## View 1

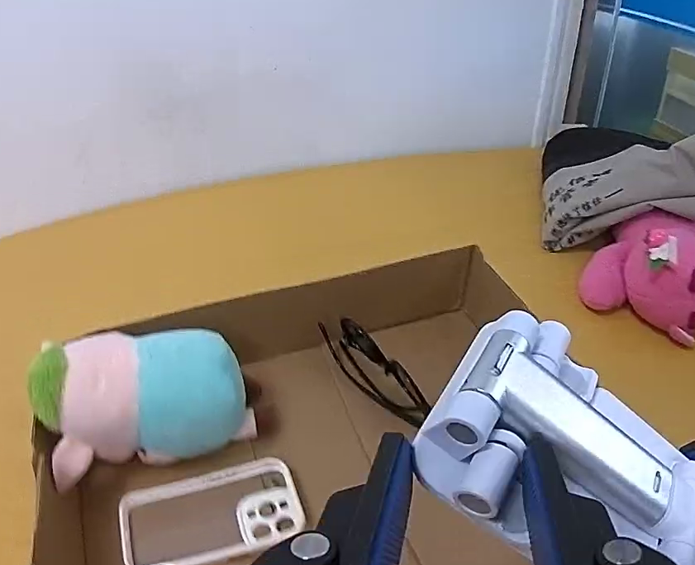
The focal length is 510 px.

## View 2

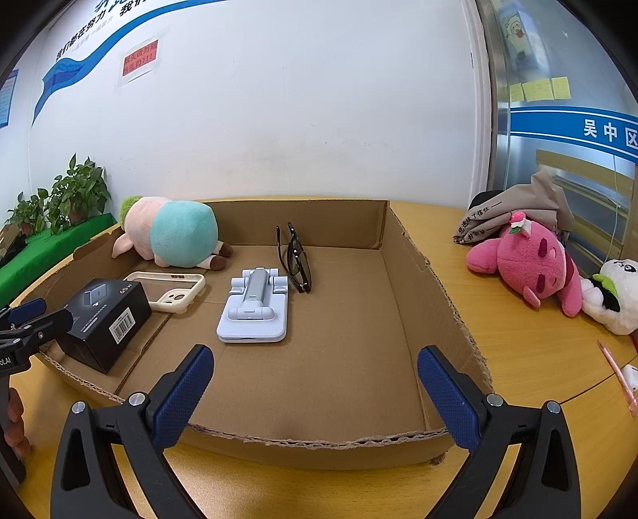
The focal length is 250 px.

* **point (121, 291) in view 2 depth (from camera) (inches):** 7.8
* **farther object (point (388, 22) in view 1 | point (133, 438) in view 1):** point (388, 22) in view 1
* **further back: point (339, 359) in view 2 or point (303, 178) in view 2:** point (303, 178) in view 2
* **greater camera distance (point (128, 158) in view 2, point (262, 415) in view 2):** point (128, 158) in view 2
